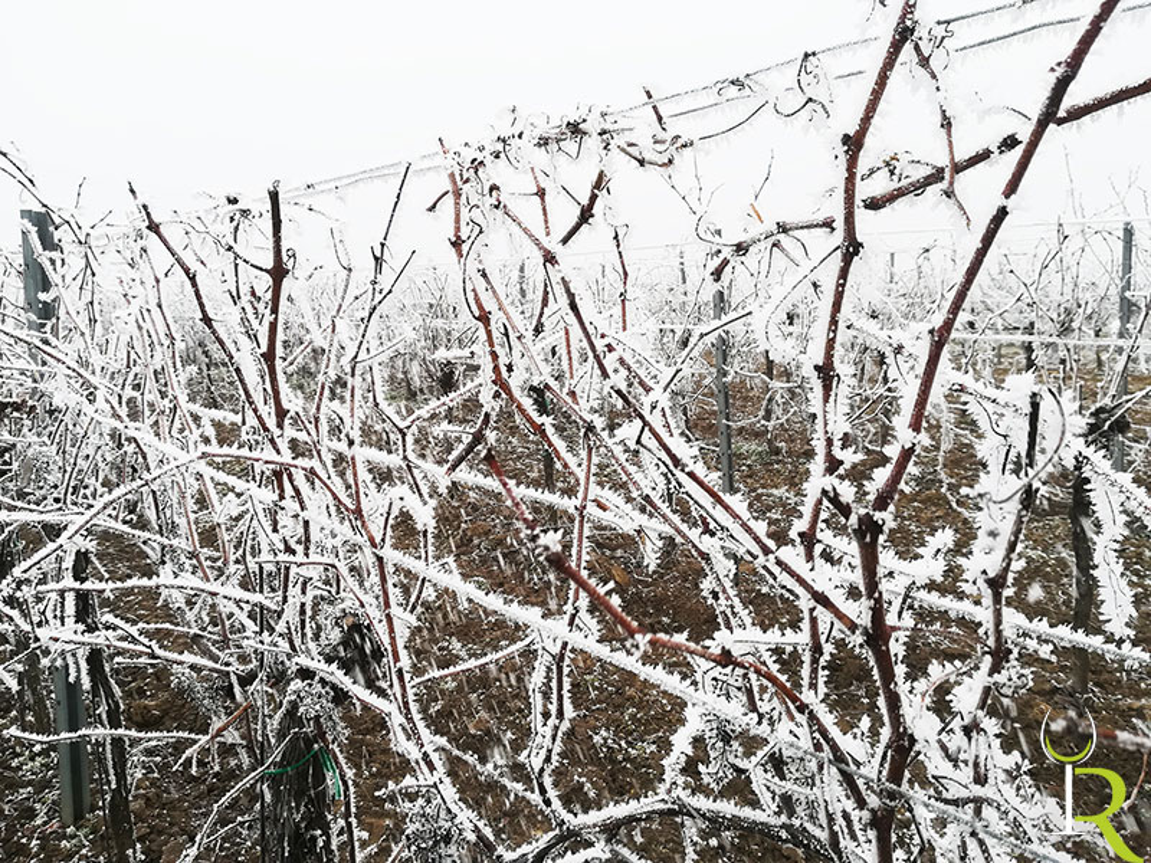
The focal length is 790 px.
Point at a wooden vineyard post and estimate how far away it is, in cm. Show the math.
Position in the image: (68, 668)
Edge pixels: (33, 210), (76, 819)
Span in the image = √((76 - 33)² + (819 - 210)²) = 611 px
Actual span ≈ 196.7 cm
Distance from the camera = focal length · actual span / span in the image = 790 · 196.7 / 611 = 254.3 cm
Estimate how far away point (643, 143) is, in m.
1.211
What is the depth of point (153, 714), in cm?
358.5
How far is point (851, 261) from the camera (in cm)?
83.1
